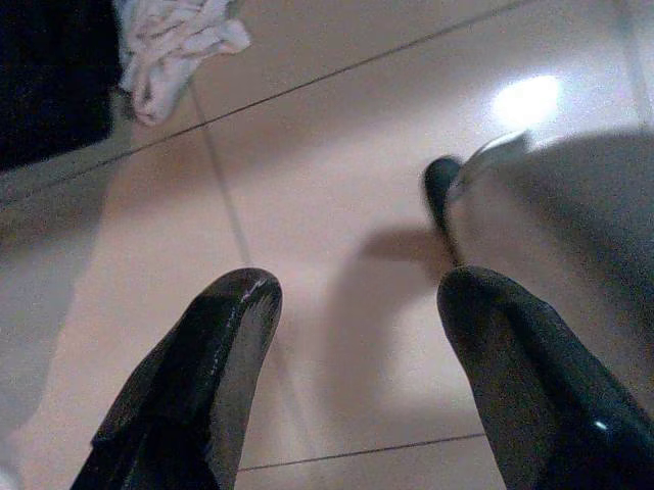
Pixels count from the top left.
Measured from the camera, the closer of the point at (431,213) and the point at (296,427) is the point at (431,213).
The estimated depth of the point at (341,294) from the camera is 60.1 centimeters.
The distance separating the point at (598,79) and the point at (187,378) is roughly 60.5 centimeters.
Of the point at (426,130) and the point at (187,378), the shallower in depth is the point at (187,378).
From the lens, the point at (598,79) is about 50.5 centimeters away.
